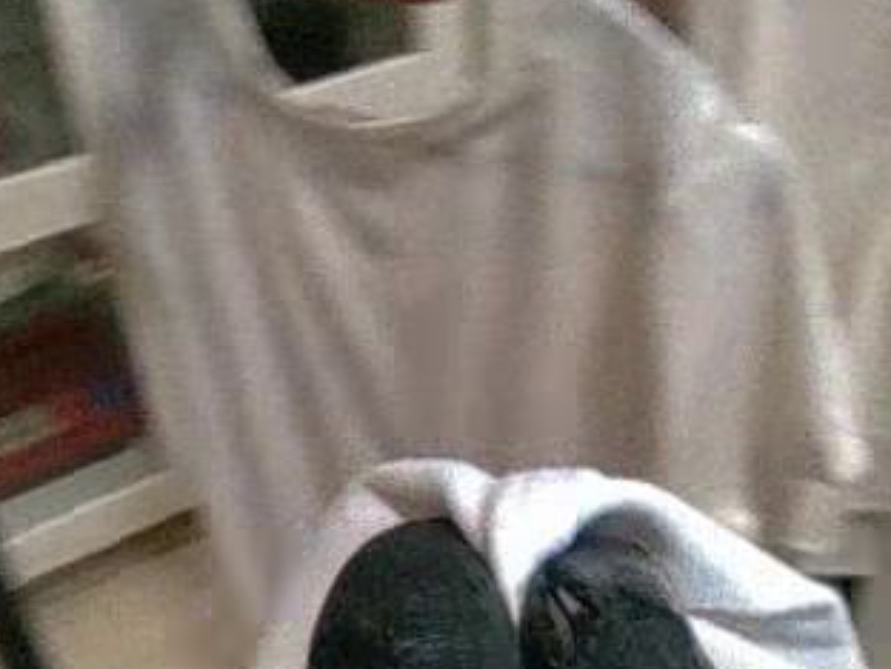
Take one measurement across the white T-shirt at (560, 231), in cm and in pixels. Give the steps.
Actual span ≈ 29.0 cm
Endpoints: (131, 281), (800, 204)
Apparent span = √((800 - 131)² + (281 - 204)²) = 673 px
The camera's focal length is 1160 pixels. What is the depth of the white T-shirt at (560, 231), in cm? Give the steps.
Distance from the camera = focal length × actual span / apparent span = 1160 × 29.0 / 673 = 50.0 cm
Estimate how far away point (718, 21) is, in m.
0.65
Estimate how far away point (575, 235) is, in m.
0.48
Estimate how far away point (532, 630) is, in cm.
7.8
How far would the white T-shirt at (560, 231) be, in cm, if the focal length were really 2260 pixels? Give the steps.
Distance from the camera = focal length × actual span / apparent span = 2260 × 29.0 / 673 = 97.4 cm
